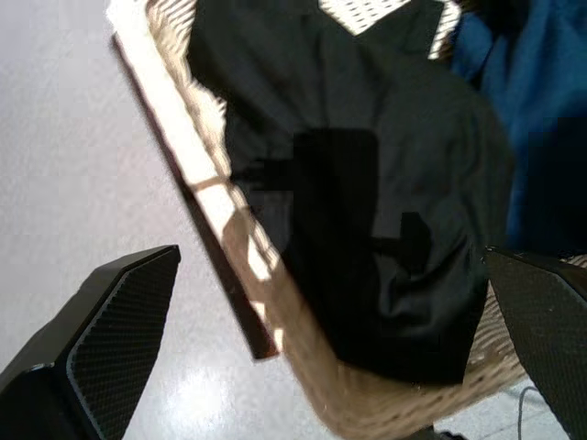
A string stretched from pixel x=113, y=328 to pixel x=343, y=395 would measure 6.9 inches.
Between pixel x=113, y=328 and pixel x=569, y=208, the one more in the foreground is pixel x=113, y=328.
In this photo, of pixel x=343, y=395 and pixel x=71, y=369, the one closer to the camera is pixel x=71, y=369.
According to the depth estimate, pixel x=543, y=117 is 8.8 inches from the camera.
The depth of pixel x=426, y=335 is 8.7 inches.
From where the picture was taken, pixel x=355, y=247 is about 9.0 inches away.
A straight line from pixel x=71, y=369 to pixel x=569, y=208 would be 10.5 inches long.
